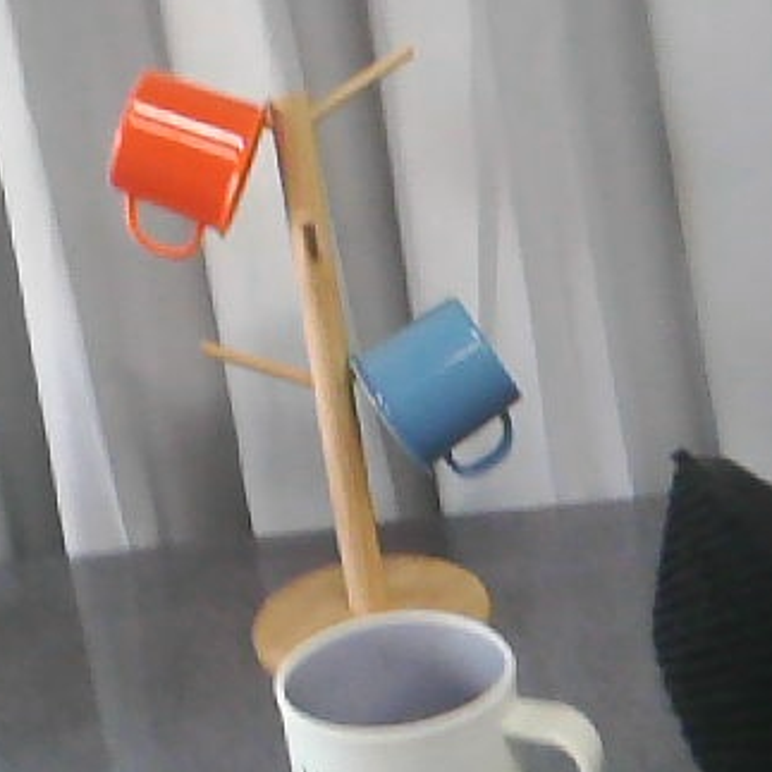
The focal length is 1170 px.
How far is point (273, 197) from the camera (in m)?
0.776
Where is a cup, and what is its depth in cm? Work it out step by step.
Location: (436, 378)
Opposite edges: (392, 431), (501, 362)
Size in the image = sqrt((501 - 392)^2 + (431 - 362)^2) = 129 px
Actual size: about 6.9 cm
Distance from the camera = focal length * actual size / size in the image = 1170 * 6.9 / 129 = 62.6 cm
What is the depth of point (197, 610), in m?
0.708
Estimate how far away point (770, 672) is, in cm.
9.3
